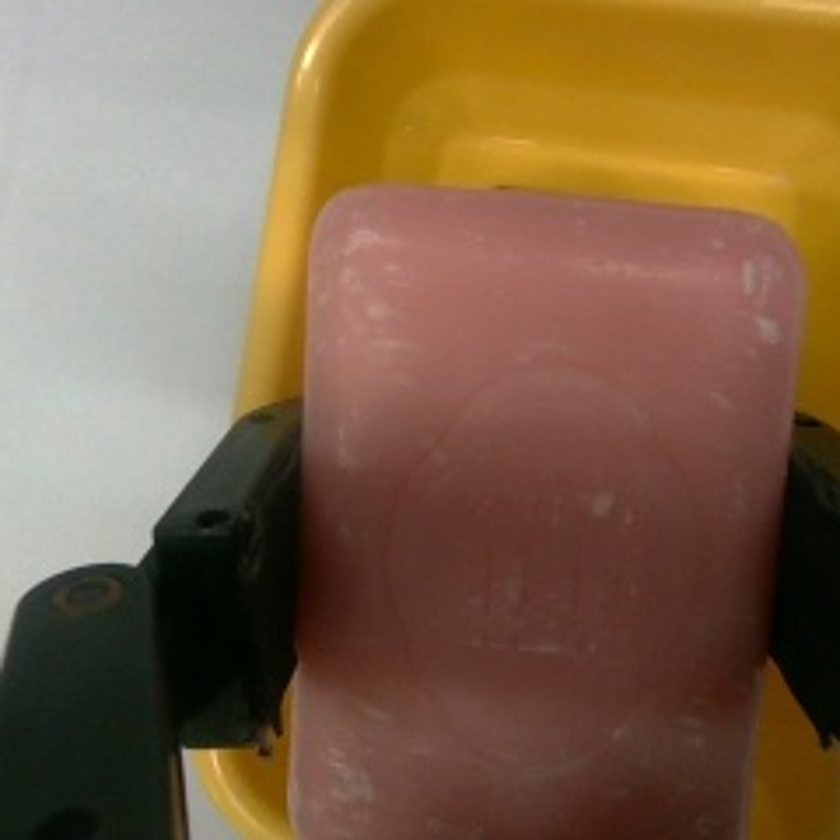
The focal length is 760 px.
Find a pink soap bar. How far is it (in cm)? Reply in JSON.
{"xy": [554, 358], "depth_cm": 6.9}
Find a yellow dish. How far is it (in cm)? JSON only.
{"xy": [817, 113], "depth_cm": 10.6}
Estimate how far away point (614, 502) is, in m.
0.072
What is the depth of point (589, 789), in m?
0.073
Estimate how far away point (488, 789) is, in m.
0.074
